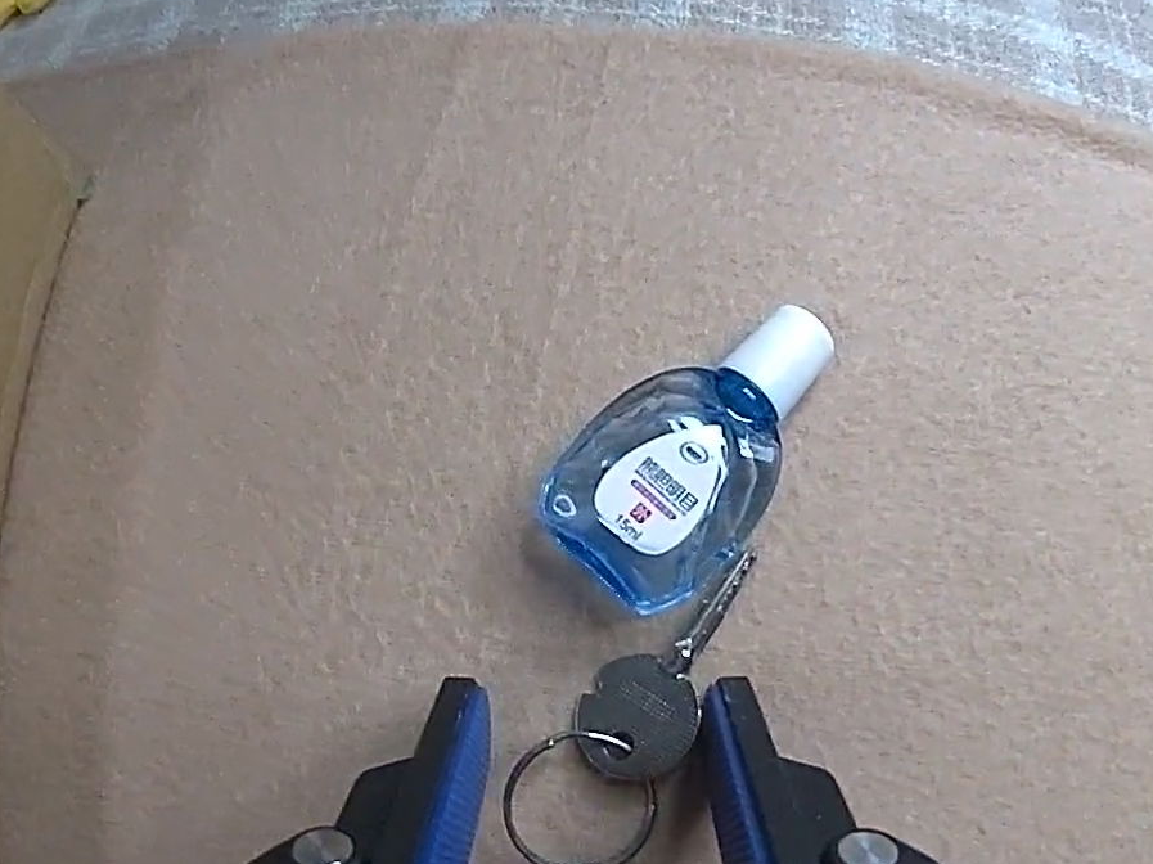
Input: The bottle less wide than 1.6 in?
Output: Yes.
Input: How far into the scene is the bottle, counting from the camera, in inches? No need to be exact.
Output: 5 in, roughly.
